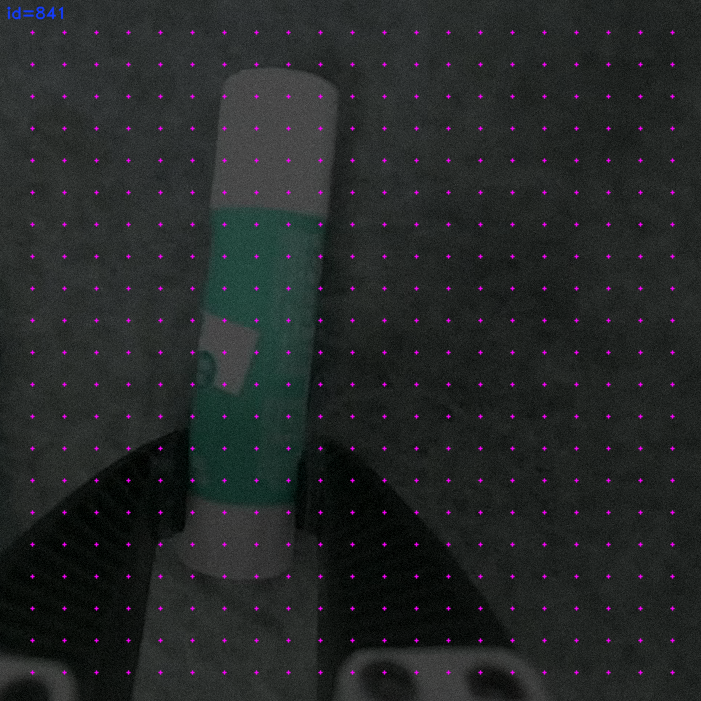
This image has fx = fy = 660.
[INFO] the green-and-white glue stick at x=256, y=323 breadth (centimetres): 1.9
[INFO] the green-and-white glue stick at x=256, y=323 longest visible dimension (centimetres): 8.4
